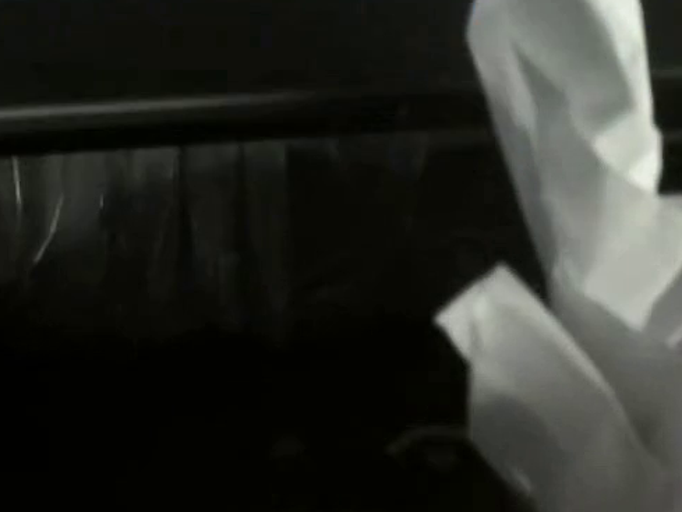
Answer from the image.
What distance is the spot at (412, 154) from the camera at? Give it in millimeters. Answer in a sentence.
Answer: Measured from the camera, the spot at (412, 154) is 527 mm away.
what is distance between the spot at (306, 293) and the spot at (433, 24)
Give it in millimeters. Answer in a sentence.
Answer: From the spot at (306, 293) to the spot at (433, 24) it is 381 mm.
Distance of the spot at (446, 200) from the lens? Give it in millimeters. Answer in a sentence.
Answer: Relative to the camera, the spot at (446, 200) sits at a depth of 529 mm.
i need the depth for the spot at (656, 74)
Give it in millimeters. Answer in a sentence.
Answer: From where the picture was taken, the spot at (656, 74) is about 152 mm away.
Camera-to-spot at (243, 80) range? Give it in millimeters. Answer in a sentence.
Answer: The range from the camera to the spot at (243, 80) is 149 mm.
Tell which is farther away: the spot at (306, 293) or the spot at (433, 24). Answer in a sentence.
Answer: Between the spot at (306, 293) and the spot at (433, 24), the greater distance from the camera belongs to the spot at (306, 293).
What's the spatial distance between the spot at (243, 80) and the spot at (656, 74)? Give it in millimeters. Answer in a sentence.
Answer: Measured point to point, the spot at (243, 80) and the spot at (656, 74) are 62 mm apart.
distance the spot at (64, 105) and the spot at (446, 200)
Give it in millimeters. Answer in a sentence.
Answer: The 3D distance between the spot at (64, 105) and the spot at (446, 200) comes to 393 mm.
